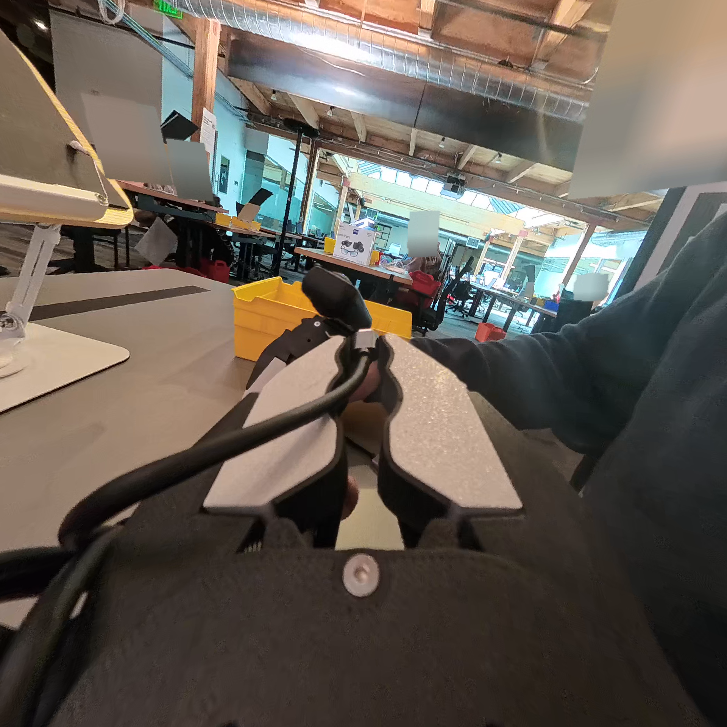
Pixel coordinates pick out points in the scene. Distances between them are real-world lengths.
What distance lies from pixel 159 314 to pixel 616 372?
0.69 m

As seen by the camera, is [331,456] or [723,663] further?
[723,663]

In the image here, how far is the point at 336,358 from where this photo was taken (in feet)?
0.36

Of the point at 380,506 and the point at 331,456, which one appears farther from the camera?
the point at 380,506

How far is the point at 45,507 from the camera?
0.645ft

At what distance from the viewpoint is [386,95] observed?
3.71 m

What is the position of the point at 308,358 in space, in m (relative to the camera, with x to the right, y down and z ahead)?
(-0.020, -0.002, 0.109)

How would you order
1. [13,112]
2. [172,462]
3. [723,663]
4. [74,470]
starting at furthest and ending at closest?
[13,112], [74,470], [723,663], [172,462]

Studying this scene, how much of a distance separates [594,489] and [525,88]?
167.47 inches

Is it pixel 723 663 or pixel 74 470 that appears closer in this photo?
pixel 723 663

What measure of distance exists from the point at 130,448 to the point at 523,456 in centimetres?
30.1

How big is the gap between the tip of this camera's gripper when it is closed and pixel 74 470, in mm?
246

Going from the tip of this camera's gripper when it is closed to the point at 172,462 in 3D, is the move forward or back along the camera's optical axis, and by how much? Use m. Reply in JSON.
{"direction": "back", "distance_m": 0.081}

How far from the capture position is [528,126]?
11.729 feet

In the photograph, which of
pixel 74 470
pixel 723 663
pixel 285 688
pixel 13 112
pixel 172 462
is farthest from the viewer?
pixel 13 112

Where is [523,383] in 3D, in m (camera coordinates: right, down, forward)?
(0.194, 0.024, 0.370)

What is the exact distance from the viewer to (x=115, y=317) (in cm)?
48.4

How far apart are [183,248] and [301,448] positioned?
371.3 cm

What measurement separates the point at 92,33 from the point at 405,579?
27.967ft

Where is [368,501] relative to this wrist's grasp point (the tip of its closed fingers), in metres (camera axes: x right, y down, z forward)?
(0.004, 0.133, 0.127)

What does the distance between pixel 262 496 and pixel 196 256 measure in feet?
12.51

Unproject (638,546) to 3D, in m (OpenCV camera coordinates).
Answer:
(0.198, 0.132, 0.220)

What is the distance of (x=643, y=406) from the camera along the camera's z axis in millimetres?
278

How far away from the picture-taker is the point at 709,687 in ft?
0.51

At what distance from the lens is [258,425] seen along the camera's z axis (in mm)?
68

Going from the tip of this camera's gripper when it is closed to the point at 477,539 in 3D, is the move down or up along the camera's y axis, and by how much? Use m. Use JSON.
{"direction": "down", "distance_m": 0.044}

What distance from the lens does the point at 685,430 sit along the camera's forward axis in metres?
0.23
